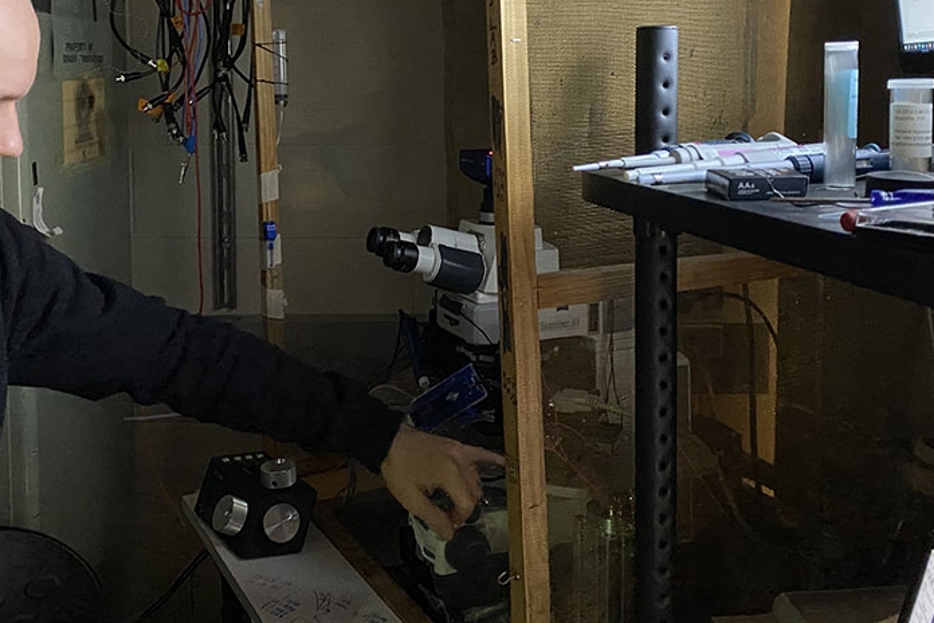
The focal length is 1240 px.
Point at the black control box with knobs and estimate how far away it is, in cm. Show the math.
Pixel: (256, 504)
Opposite edges: (204, 477), (306, 531)
Size in the image = √((306 - 204)² + (531 - 477)²) = 115 px
Actual size ≈ 16.6 cm
Depth = focal length × actual size / size in the image = 1240 × 16.6 / 115 = 179.0 cm
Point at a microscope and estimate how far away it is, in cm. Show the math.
Pixel: (459, 286)
Opposite edges: (459, 155), (486, 431)
Size in the image = √((486 - 459)² + (431 - 155)²) = 277 px
Actual size ≈ 36.9 cm
Depth = focal length × actual size / size in the image = 1240 × 36.9 / 277 = 165.2 cm
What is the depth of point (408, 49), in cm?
252.1
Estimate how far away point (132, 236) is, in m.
2.564
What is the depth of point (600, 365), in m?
1.402
